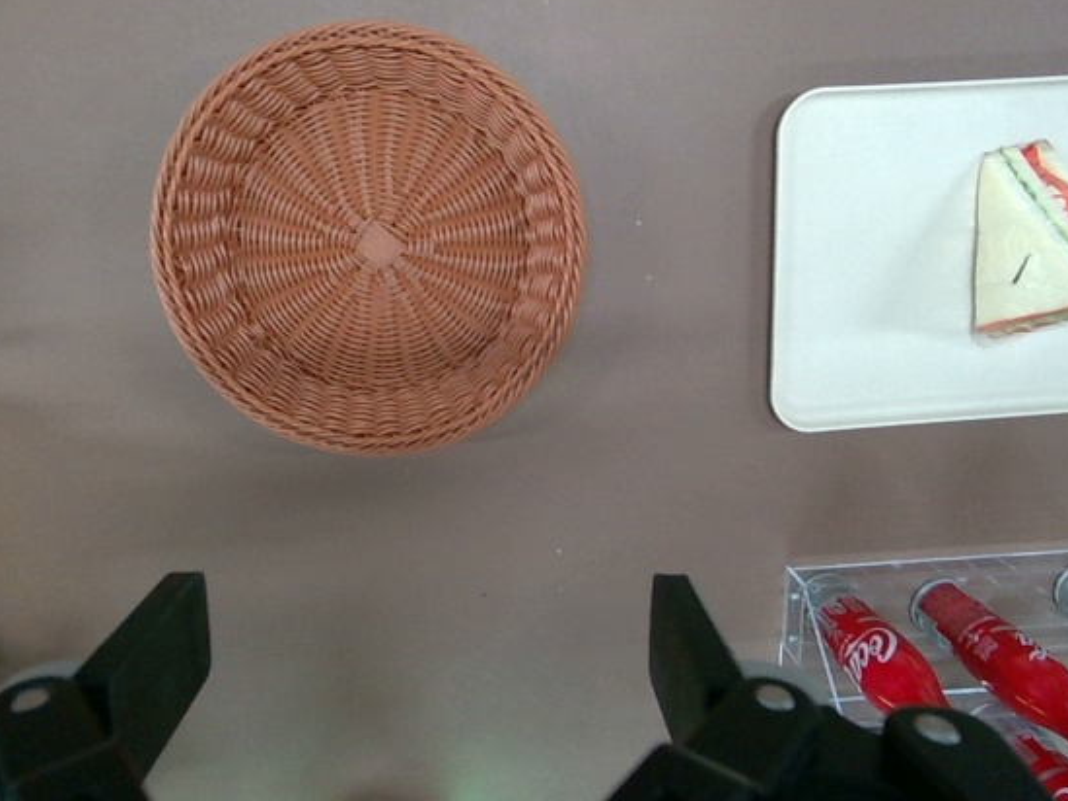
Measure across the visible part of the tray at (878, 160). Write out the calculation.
Physical span: about 26.5 cm
Opposite edges: (939, 84), (939, 420)
Span in the image = 420 - 84 = 336 px
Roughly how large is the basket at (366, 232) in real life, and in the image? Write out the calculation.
Physical span: about 29.0 cm
Opposite edges: (152, 237), (584, 237)
Span in the image = 584 - 152 = 432 px
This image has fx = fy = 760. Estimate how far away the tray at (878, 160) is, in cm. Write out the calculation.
Depth = focal length * physical span / span in the image = 760 * 26.5 / 336 = 59.9 cm
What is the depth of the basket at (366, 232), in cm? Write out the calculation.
Depth = focal length * physical span / span in the image = 760 * 29.0 / 432 = 51.0 cm
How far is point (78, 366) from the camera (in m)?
0.573
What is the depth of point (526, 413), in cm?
60.0
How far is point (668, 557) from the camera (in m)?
0.633
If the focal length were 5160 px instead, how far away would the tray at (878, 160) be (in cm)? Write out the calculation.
Depth = focal length * physical span / span in the image = 5160 * 26.5 / 336 = 407.0 cm
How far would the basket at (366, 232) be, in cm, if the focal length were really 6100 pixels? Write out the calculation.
Depth = focal length * physical span / span in the image = 6100 * 29.0 / 432 = 409.5 cm
